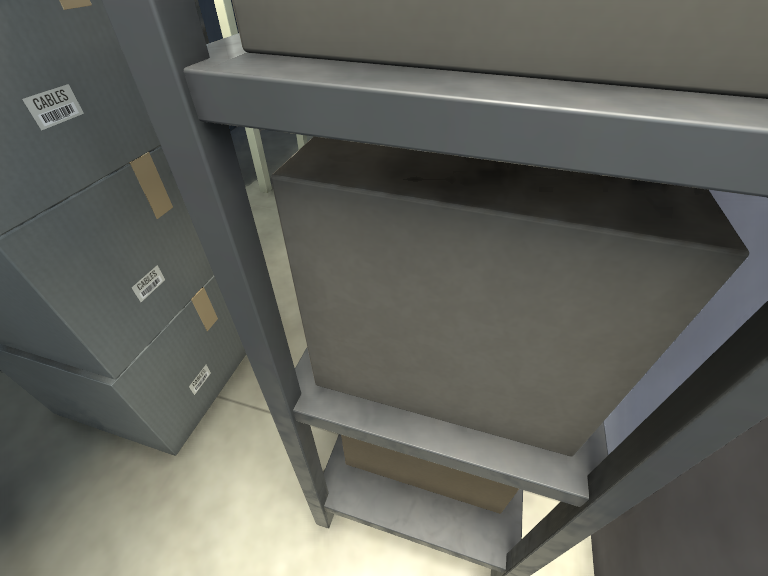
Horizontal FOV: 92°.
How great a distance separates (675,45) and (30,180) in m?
0.615

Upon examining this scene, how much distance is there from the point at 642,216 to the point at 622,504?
0.260 meters

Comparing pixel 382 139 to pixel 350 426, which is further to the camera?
pixel 350 426

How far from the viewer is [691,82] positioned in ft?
0.508

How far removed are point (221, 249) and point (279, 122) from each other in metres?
0.106

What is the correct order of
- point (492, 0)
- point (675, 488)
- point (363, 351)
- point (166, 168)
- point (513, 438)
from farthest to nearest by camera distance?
1. point (166, 168)
2. point (675, 488)
3. point (513, 438)
4. point (363, 351)
5. point (492, 0)

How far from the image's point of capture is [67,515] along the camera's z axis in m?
0.728

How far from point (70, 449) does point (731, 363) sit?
111.6 cm

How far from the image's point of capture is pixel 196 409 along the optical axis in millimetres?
845

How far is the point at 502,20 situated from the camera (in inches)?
6.27

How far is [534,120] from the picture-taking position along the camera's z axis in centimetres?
14.9

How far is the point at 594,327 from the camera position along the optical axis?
0.836ft

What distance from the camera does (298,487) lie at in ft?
2.519

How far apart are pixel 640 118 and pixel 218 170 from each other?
0.678 feet

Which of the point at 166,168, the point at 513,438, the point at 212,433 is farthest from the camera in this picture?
the point at 212,433

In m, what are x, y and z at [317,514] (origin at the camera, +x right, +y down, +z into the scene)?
(-0.118, 0.402, 0.664)

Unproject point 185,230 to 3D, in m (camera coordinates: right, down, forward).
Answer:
(-0.372, -0.108, 0.701)

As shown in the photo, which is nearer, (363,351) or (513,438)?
(363,351)

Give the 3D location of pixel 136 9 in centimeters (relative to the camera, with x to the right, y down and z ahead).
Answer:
(-10.7, -12.0, 16.1)

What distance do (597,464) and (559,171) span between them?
29.2 cm

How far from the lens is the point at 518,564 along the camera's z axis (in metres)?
0.521

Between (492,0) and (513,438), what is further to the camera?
(513,438)

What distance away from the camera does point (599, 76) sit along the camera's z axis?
0.533 ft
